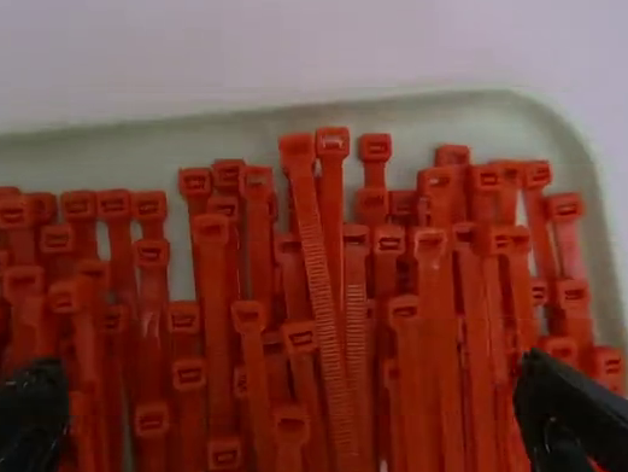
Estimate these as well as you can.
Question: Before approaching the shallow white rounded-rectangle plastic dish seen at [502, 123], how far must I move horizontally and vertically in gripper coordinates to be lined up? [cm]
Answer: right by 6.5 cm, then up by 3.2 cm

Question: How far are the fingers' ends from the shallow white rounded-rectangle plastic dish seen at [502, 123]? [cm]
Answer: 10.3 cm

